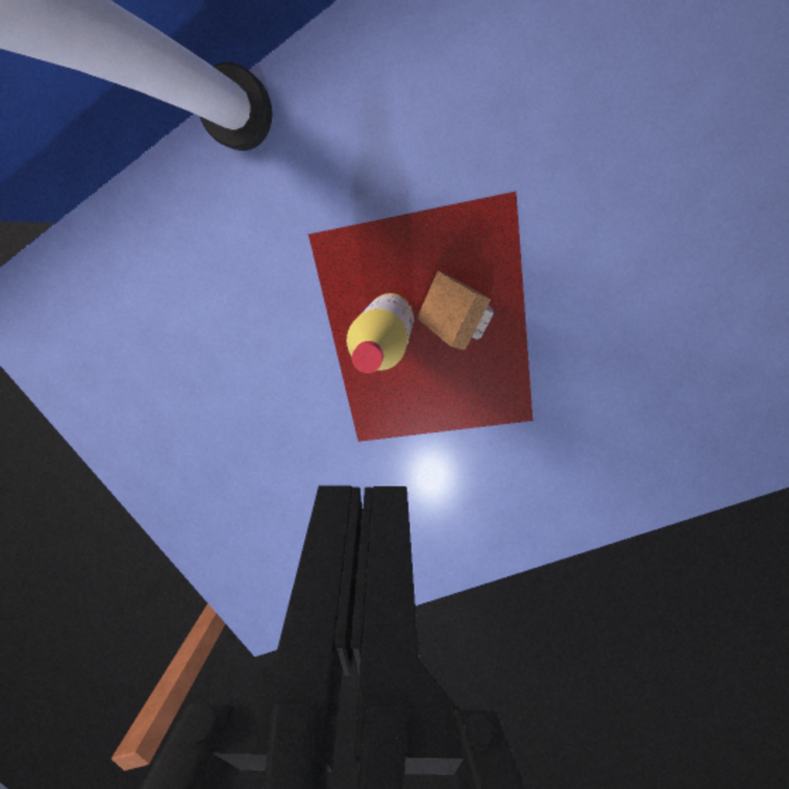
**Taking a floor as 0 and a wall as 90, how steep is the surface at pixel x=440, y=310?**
57°

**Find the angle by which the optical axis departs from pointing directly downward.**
22°

